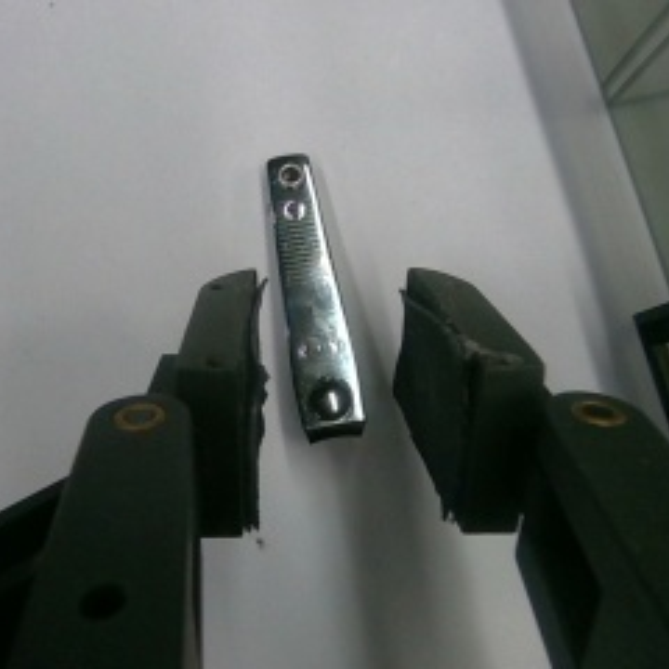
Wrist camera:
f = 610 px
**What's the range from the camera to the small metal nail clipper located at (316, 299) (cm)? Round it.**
Its depth is about 11 cm.

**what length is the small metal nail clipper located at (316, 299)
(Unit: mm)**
Best guess, 57 mm.

